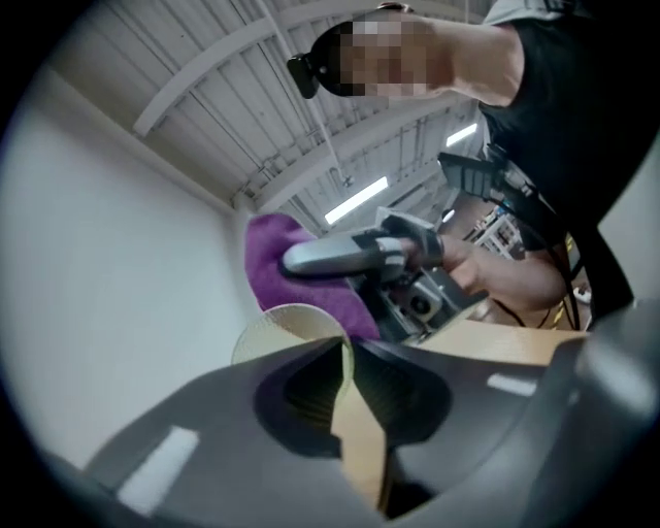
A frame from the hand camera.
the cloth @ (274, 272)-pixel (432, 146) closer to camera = cloth @ (274, 272)
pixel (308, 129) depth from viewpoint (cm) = 145
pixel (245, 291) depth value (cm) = 109
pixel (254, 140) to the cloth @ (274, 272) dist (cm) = 188
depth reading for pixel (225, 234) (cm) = 123
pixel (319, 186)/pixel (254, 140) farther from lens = pixel (319, 186)
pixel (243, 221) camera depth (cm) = 138
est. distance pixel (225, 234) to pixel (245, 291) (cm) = 59
